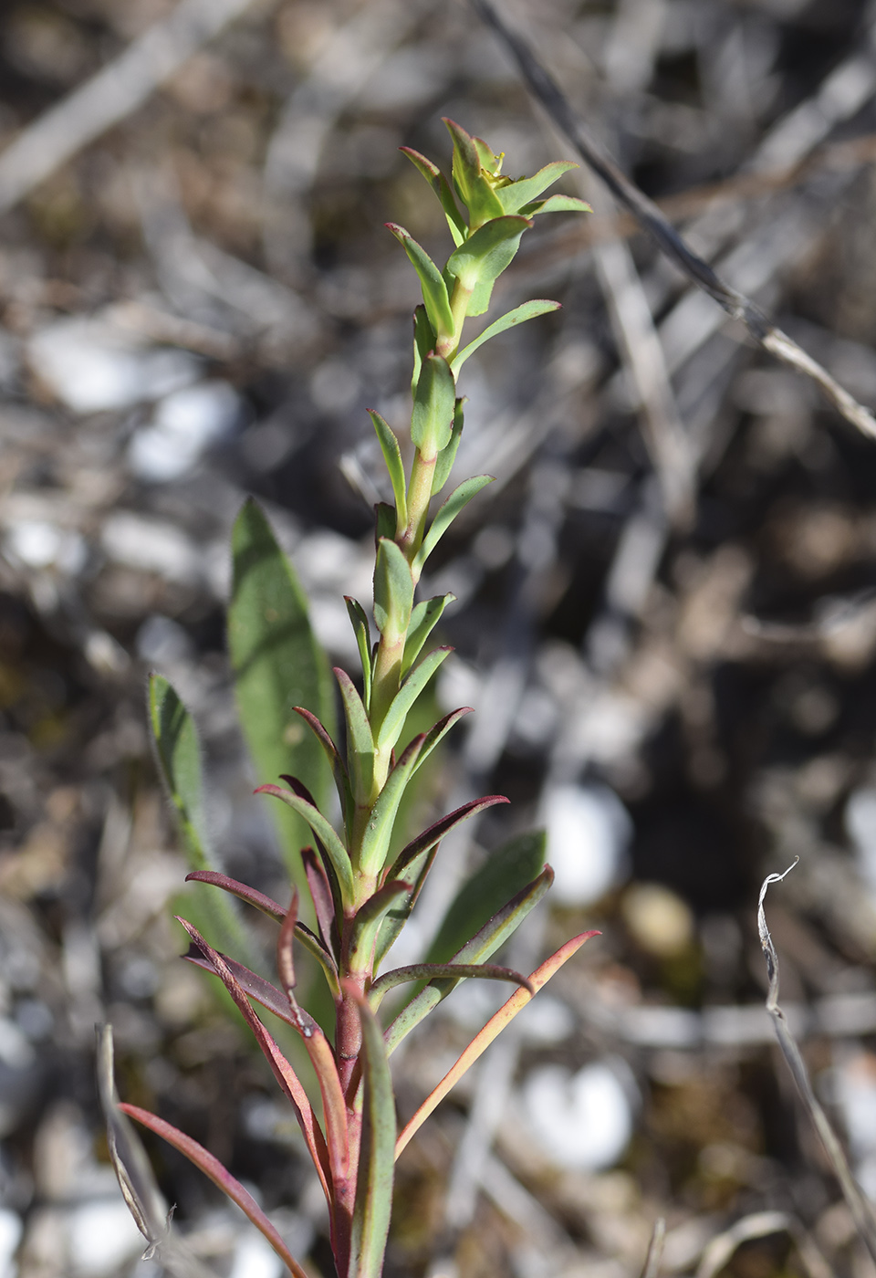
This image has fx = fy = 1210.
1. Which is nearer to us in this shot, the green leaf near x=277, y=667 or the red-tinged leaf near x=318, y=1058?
the red-tinged leaf
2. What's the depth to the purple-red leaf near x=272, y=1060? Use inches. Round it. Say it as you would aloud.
four inches
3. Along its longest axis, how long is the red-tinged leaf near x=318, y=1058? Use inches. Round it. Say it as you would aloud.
one inch
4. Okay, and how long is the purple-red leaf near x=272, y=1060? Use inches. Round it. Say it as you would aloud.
one inch
